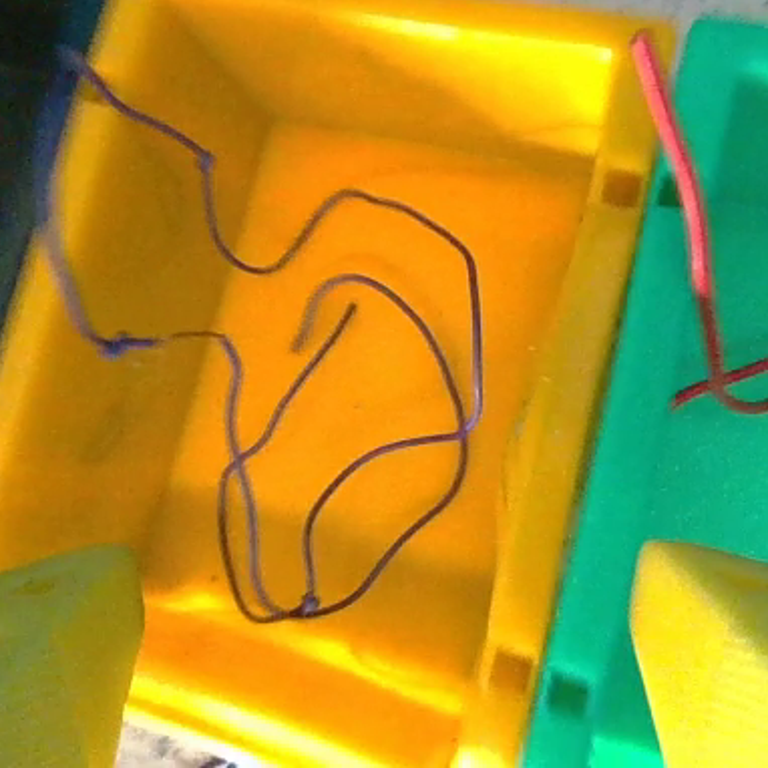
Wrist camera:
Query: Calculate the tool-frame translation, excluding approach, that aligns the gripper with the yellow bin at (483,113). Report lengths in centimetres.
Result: right 2.5, up 2.6
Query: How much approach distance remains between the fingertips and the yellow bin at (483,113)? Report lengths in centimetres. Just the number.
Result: 12.4
